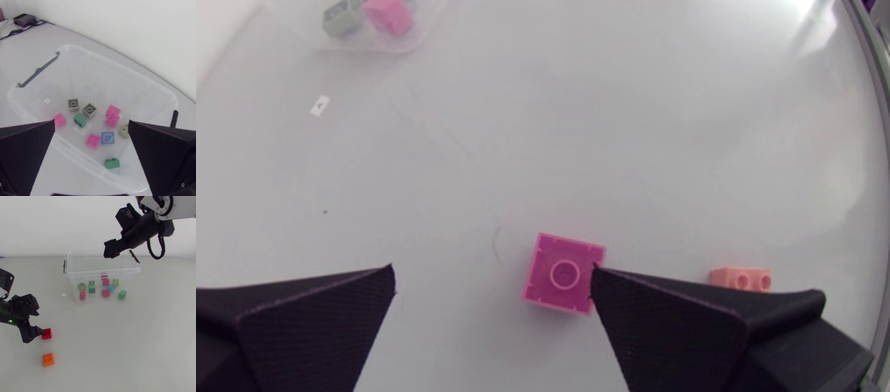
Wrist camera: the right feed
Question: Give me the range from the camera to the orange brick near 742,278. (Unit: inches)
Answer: 5.1in

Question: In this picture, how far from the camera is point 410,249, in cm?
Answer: 16.4cm

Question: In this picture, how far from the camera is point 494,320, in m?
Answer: 0.151m

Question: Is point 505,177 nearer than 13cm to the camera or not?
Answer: no

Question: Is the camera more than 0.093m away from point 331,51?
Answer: yes

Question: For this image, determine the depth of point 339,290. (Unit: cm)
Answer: 6.4cm

